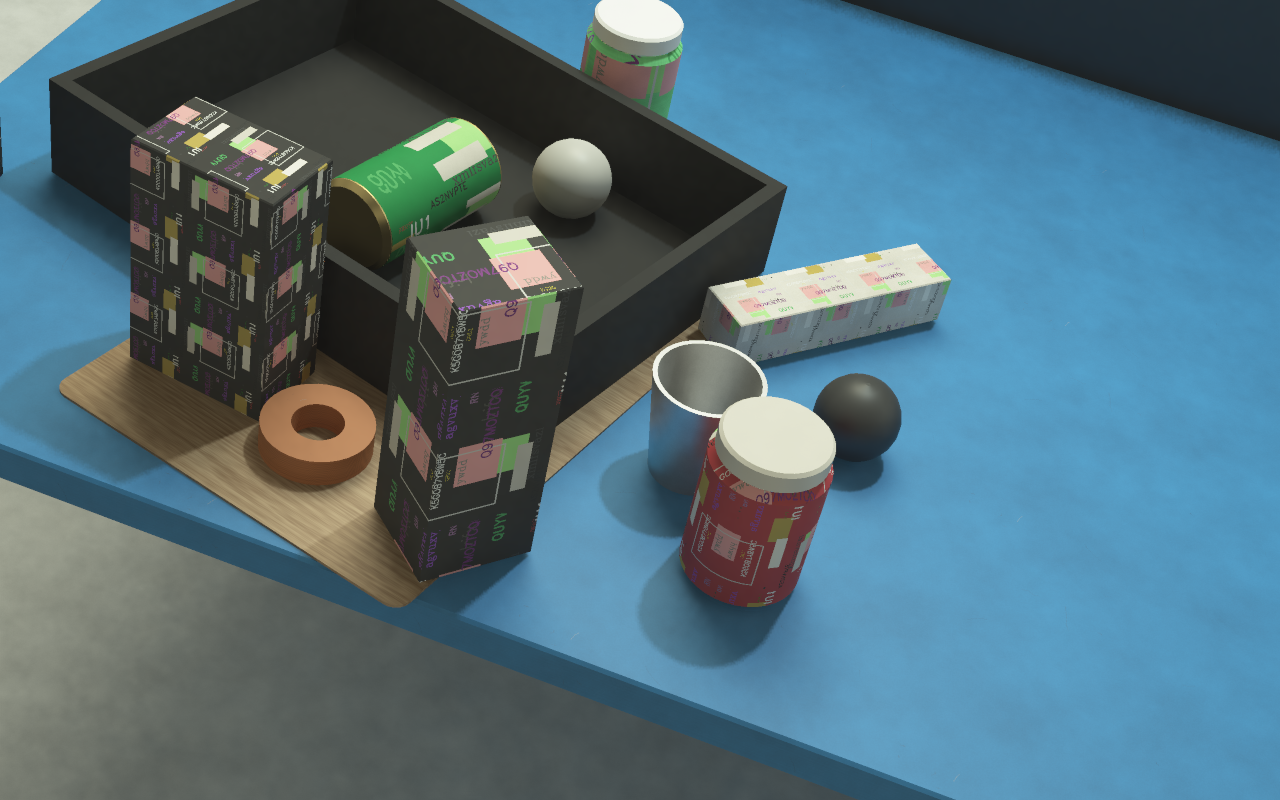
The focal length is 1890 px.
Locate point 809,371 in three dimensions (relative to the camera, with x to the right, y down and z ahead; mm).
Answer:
(115, -19, 1284)

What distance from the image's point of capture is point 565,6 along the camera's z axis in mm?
1593

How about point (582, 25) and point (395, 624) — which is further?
point (582, 25)

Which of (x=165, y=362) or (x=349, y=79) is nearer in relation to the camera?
(x=165, y=362)

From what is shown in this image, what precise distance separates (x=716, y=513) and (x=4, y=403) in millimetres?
429

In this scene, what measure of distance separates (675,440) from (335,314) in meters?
0.229

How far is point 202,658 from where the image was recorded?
5.952ft

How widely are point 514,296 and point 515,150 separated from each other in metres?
0.469

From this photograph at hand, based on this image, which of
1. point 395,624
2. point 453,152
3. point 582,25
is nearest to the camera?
point 395,624

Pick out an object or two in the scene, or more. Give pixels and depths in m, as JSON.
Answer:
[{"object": "jar", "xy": [757, 501], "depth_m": 1.045}]

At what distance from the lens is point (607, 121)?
136.6 cm

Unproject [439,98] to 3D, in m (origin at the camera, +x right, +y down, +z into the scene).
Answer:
(-0.153, -0.230, 1.445)

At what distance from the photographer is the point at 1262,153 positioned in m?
1.617

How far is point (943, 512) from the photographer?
1.201m

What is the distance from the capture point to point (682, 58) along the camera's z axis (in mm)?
1563

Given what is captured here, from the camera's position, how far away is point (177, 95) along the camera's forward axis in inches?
53.03

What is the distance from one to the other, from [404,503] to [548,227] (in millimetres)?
339

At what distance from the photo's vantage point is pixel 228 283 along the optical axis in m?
1.093
